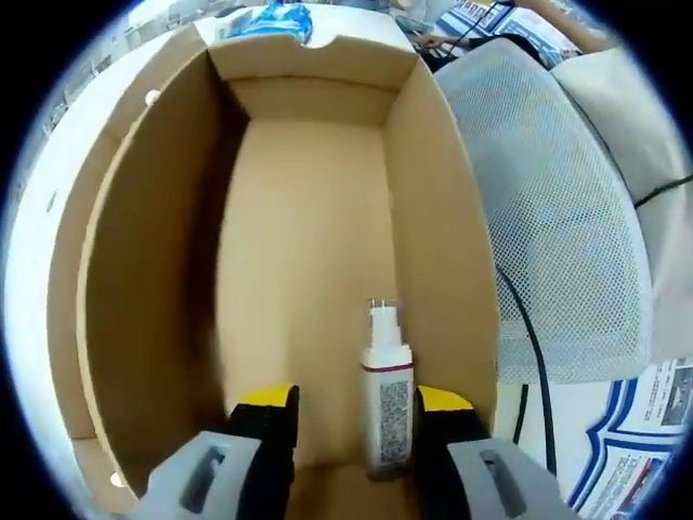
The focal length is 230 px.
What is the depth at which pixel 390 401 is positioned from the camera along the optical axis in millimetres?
115

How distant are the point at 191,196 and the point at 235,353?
105 millimetres

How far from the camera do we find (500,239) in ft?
0.745

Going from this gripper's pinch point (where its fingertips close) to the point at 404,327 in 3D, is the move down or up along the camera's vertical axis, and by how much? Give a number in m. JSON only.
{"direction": "up", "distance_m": 0.021}

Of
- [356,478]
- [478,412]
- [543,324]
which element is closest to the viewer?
[478,412]

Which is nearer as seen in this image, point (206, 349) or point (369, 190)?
point (206, 349)

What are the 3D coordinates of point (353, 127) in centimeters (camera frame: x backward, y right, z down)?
(-17.2, -0.3, -14.1)

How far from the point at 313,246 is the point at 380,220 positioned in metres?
0.054

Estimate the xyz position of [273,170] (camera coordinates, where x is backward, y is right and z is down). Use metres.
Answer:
(-0.147, -0.063, -0.084)

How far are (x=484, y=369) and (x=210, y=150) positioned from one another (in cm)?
21.2

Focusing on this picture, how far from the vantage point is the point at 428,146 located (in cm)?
11.0

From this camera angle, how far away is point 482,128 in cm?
21.0

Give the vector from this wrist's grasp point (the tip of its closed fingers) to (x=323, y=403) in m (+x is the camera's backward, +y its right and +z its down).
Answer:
(-0.009, -0.020, 0.028)

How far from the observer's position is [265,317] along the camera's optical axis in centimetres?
13.3

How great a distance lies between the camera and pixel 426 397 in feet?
0.304

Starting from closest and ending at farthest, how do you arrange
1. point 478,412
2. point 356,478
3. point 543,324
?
1. point 478,412
2. point 356,478
3. point 543,324

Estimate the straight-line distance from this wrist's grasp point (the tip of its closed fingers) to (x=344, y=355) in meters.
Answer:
0.020

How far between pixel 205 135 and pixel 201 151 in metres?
0.013

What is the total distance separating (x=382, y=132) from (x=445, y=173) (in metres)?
0.116

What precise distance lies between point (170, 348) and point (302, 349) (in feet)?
0.271

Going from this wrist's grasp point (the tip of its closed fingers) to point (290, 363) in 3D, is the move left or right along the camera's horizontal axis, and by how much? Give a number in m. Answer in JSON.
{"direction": "left", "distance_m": 0.039}

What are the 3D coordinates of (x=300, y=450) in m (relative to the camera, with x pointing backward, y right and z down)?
(-0.123, -0.039, 0.115)

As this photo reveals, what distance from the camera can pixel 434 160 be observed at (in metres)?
0.106

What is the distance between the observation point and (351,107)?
15.3cm

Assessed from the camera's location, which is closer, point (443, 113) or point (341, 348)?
point (443, 113)

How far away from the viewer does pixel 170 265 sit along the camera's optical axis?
96mm
